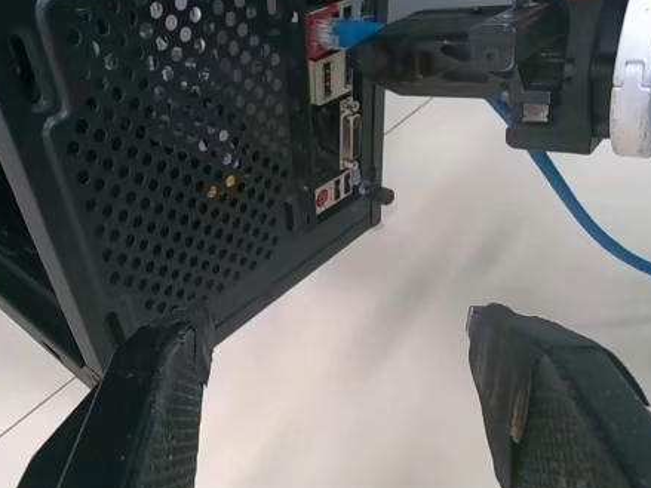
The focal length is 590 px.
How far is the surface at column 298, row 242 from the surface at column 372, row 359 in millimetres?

73 millimetres

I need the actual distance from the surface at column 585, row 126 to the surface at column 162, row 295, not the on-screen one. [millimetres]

168 millimetres

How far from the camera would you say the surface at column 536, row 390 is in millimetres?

77 millimetres

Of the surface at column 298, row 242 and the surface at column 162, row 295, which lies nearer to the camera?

the surface at column 162, row 295

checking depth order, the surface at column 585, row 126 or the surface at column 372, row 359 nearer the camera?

the surface at column 585, row 126

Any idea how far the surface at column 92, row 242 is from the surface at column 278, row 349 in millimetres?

107 millimetres

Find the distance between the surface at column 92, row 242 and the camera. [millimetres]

207 millimetres

